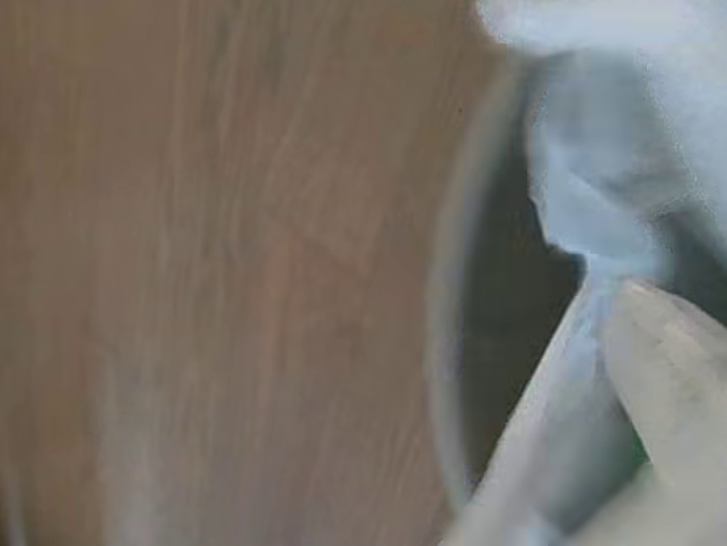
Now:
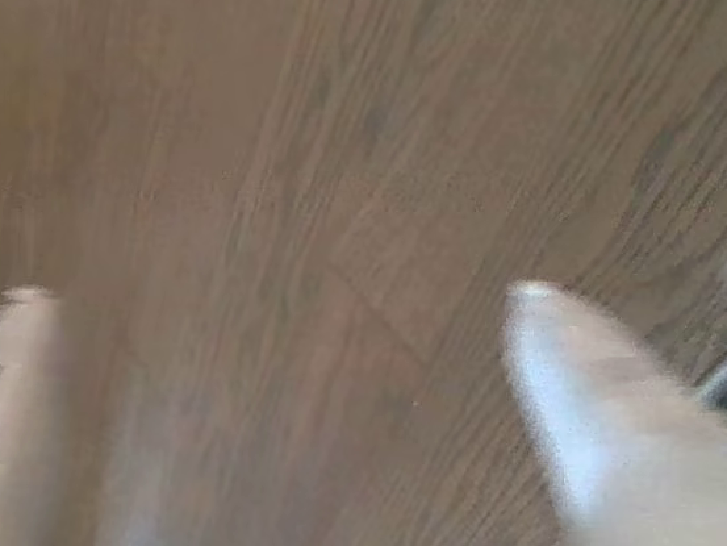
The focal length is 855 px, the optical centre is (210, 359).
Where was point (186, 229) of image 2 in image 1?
[124, 204]
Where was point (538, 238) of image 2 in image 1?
[446, 133]
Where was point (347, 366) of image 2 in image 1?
[297, 301]
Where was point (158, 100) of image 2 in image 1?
[75, 83]
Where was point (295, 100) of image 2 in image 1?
[200, 53]
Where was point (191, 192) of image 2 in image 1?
[122, 167]
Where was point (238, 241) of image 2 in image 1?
[174, 204]
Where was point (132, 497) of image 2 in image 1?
[126, 481]
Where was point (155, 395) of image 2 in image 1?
[128, 374]
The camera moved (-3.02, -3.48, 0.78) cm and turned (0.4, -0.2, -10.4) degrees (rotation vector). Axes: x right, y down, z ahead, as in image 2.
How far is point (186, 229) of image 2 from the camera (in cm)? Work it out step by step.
Match in image 1: (124, 204)
Lens distortion: small
With the camera's turn undone = (124, 204) rotated by (-0.4, 0.2, 10.4) degrees = (156, 197)
Disparity in y = 197 - 229 = -32 px
Pixels from centre = 197 - 359 = -162 px
Depth = (focal length * move down - pixels from centre * move ahead) / disparity = (855 * (-3.48) - (-162) * 0.78) / (-32) = (-2975.4 - (-126.36)) / (-32) = -2849.04 / (-32) = 89.0 cm
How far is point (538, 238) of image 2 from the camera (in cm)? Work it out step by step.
Match in image 1: (446, 133)
Lens distortion: small
With the camera's turn undone = (446, 133) rotated by (-0.4, 0.2, 10.4) degrees = (485, 186)
Disparity in x = 485 - 538 = -53 px
Pixels from centre = 485 - 210 = 275 px
Depth = (focal length * move right - pixels from centre * move ahead) / disparity = (855 * (-3.02) - 275 * 0.78) / (-53) = (-2582.1 - 214.5) / (-53) = -2796.6 / (-53) = 52.8 cm
